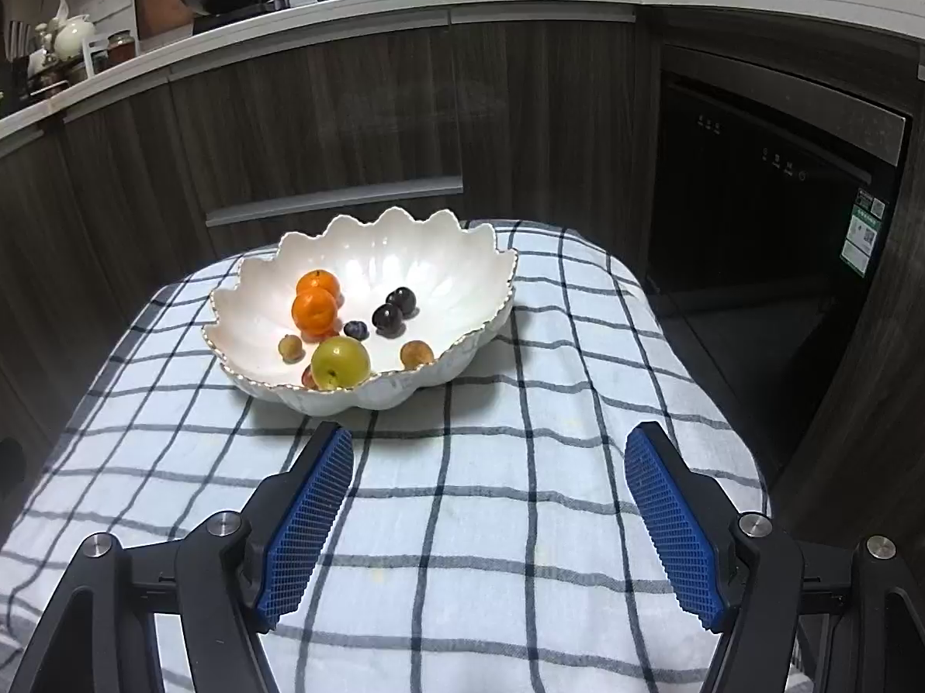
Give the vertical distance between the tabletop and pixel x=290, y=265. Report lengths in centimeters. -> approximately 4.3cm
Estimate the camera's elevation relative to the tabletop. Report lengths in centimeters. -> approximately 26.1cm
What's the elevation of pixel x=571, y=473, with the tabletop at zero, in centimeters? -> approximately 0.0cm
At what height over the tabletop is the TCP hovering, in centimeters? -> approximately 16.0cm
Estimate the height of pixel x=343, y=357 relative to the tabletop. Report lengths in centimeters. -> approximately 4.2cm
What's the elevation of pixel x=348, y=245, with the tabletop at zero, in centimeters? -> approximately 4.1cm
